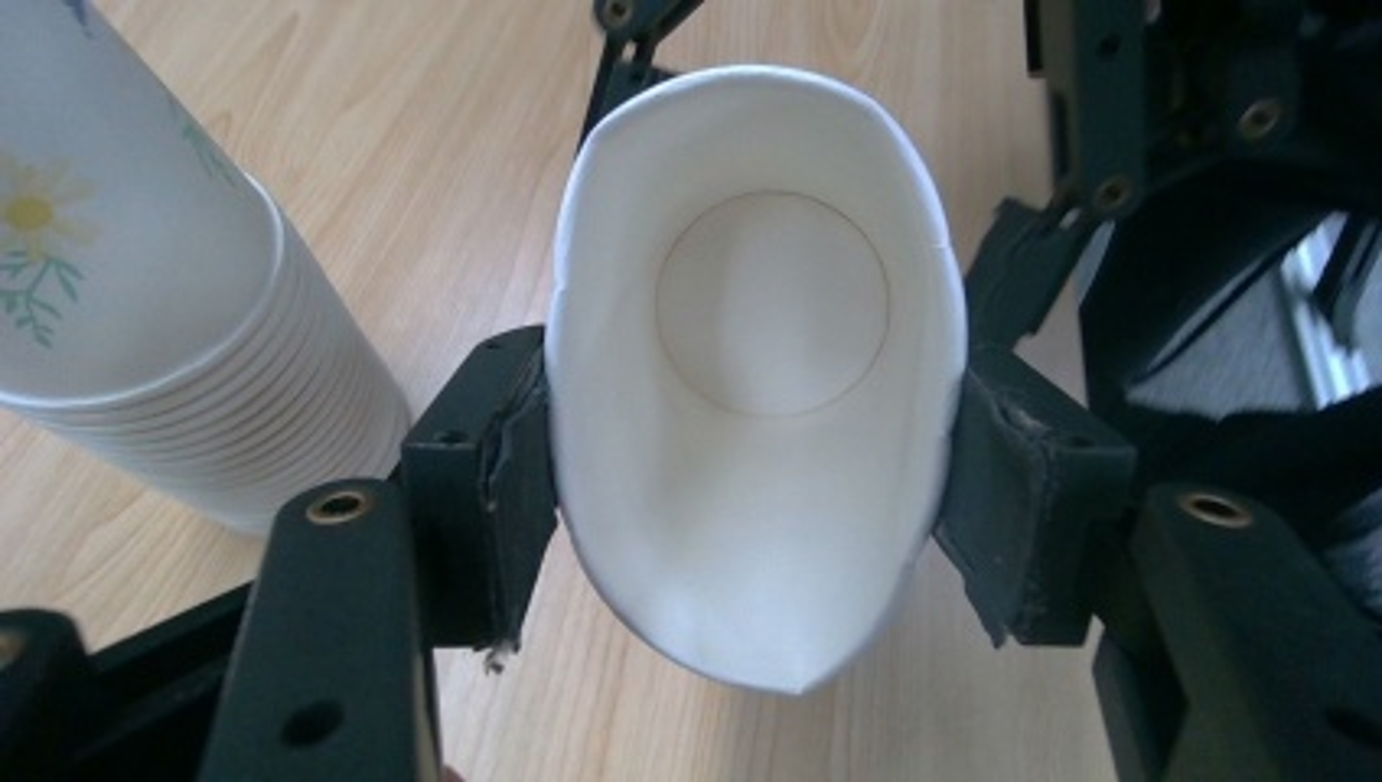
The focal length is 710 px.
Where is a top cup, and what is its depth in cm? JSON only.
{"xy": [141, 239], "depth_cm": 13.0}
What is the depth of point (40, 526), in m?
0.229
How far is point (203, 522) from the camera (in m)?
0.233
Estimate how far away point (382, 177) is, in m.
0.304
